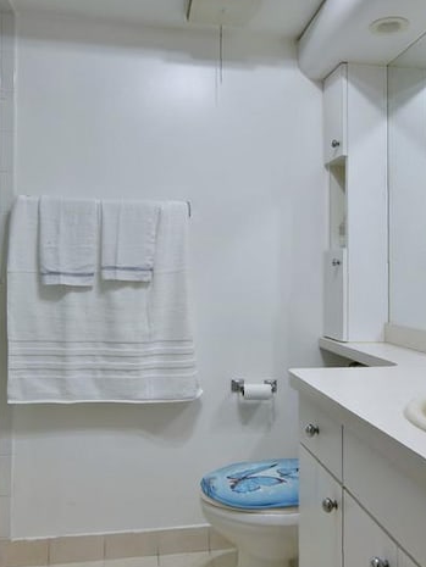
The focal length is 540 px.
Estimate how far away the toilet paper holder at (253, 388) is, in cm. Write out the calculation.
Opposite edges: (230, 389), (277, 390)
Real size ≈ 18.9 cm
Size in the image = √((277 − 230)² + (390 − 389)²) = 47 px
Depth = focal length × real size ÷ size in the image = 540 × 18.9 ÷ 47 = 217.1 cm
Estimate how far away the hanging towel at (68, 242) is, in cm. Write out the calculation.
Opposite edges: (68, 199), (69, 288)
Real size ≈ 33.5 cm
Size in the image = √((69 − 68)² + (288 − 199)²) = 89 px
Depth = focal length × real size ÷ size in the image = 540 × 33.5 ÷ 89 = 203.3 cm
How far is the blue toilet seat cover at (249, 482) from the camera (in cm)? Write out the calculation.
Opposite edges: (200, 488), (298, 484)
Real size ≈ 32.3 cm
Size in the image = √((298 − 200)² + (488 − 484)²) = 98 px
Depth = focal length × real size ÷ size in the image = 540 × 32.3 ÷ 98 = 178.0 cm
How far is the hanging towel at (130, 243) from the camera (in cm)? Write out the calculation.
Opposite edges: (129, 202), (129, 284)
Real size ≈ 31.1 cm
Size in the image = 284 − 202 = 82 px
Depth = focal length × real size ÷ size in the image = 540 × 31.1 ÷ 82 = 204.8 cm
